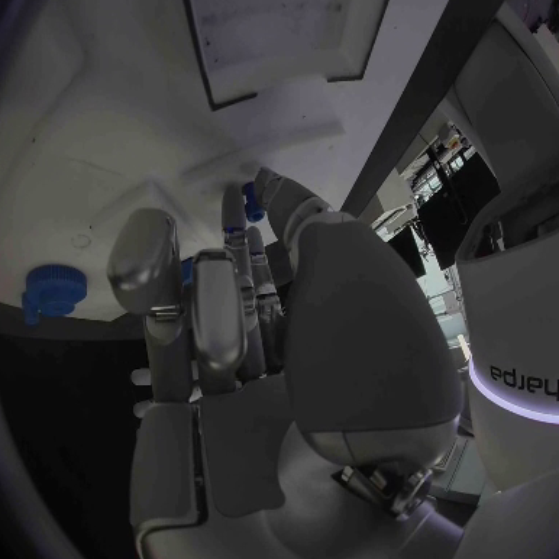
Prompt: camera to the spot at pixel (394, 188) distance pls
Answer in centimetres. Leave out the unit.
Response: 128.6

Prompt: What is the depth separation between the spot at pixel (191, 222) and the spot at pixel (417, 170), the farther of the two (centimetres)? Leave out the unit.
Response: 77.0

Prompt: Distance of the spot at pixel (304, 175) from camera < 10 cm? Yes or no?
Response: no

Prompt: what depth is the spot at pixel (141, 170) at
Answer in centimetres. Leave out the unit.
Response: 8.3

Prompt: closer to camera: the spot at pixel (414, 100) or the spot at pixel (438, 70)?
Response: spot at pixel (438, 70)

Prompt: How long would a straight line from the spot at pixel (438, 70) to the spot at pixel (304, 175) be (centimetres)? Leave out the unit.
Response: 13.3

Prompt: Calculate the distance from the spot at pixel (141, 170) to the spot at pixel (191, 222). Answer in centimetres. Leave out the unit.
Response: 6.0

